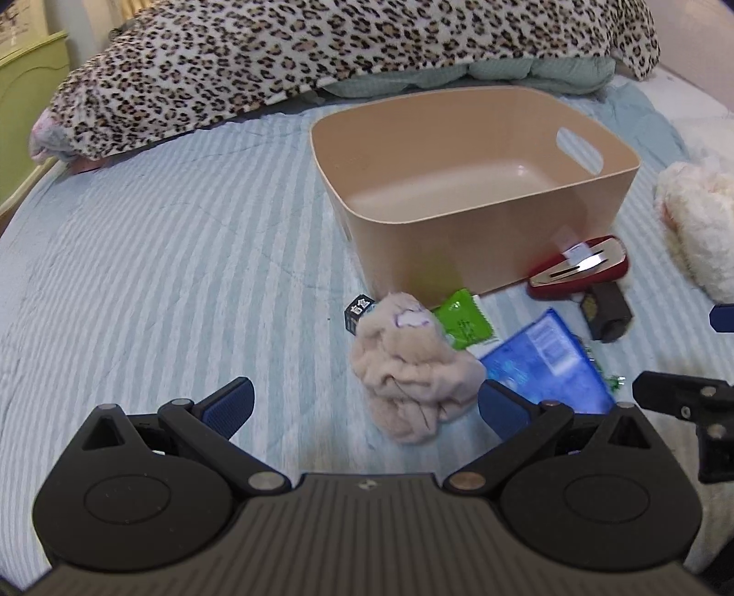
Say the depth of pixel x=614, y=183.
22.2 cm from the camera.

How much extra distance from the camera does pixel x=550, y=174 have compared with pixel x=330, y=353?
10.6 cm farther.

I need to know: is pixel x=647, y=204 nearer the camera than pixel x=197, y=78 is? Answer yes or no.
yes

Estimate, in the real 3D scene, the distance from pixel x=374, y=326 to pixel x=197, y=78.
Just about 61.8 cm.

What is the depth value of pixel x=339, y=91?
Estimated at 58.4 cm.

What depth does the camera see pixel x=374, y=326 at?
Approximately 21.2 cm.

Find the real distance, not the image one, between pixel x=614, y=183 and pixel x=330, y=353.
Best guess: 28.2 cm.

